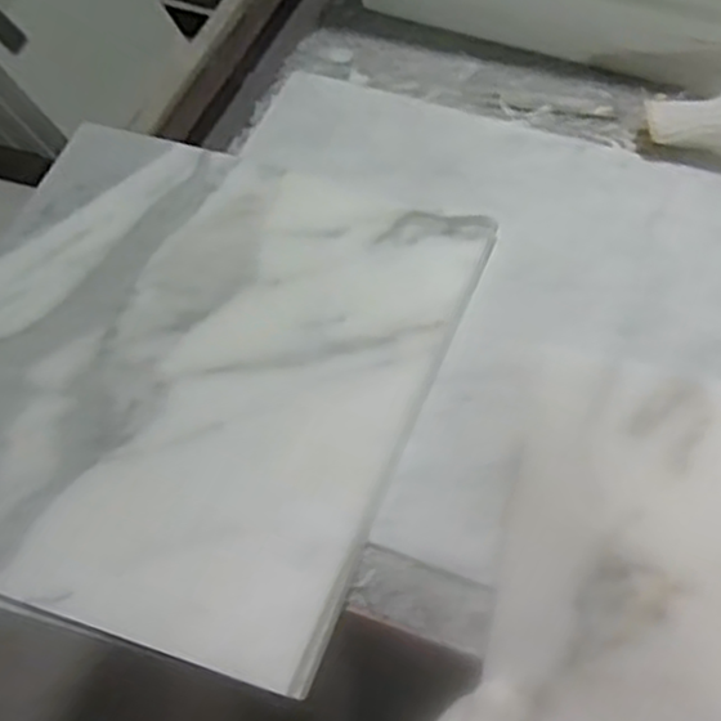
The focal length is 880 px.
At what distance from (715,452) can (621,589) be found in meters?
0.083

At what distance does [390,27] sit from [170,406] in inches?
13.70

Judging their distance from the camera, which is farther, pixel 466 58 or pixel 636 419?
pixel 466 58

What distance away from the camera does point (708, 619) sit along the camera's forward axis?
39.0 cm

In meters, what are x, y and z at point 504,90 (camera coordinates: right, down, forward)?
(0.106, -0.188, 0.639)

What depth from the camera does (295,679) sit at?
1.455ft

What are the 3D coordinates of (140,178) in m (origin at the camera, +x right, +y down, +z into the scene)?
(-0.132, -0.113, 0.629)

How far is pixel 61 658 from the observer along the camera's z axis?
1309mm

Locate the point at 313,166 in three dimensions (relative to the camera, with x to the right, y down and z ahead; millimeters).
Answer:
(-24, -122, 609)

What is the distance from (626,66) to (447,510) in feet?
1.147

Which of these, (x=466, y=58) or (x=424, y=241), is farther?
(x=466, y=58)

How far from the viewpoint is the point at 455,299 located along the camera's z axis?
21.27 inches

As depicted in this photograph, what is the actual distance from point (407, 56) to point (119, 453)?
35.1cm

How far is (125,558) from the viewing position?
0.499 metres

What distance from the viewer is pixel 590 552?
41.8 cm

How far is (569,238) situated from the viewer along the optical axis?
543 millimetres

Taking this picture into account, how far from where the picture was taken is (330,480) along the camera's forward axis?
0.499m

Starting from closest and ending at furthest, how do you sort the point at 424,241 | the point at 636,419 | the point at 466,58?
the point at 636,419 < the point at 424,241 < the point at 466,58

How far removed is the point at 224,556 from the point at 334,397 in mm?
106

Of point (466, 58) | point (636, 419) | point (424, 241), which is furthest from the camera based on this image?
point (466, 58)

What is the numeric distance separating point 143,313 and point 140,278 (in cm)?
2.5

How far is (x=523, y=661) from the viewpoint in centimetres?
43.3
